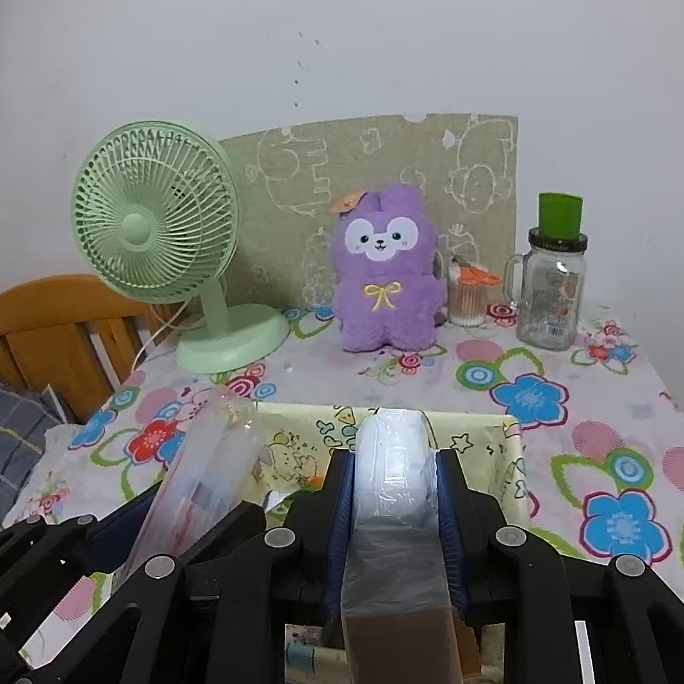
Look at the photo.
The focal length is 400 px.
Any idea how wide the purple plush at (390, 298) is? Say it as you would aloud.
Twelve centimetres

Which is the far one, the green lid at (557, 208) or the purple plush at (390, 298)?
The purple plush

